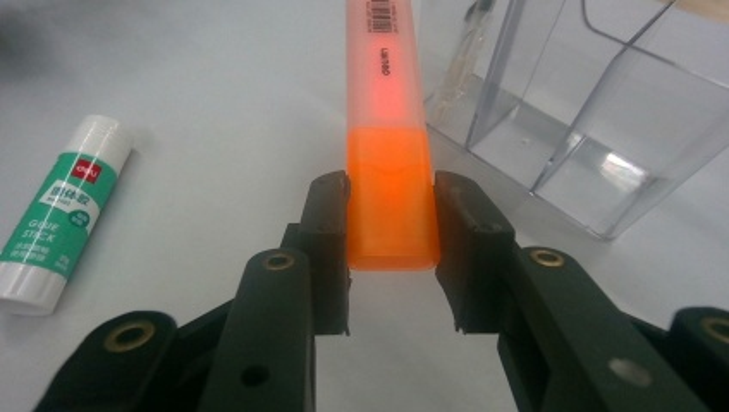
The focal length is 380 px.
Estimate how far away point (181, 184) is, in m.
0.196
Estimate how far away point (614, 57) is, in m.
0.122
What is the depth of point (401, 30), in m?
0.138
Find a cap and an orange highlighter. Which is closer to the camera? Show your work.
Cap: pixel (31, 285), depth ~ 14.8 cm
Orange highlighter: pixel (391, 213), depth ~ 9.7 cm
Depths: 9.7 < 14.8
Closer: orange highlighter
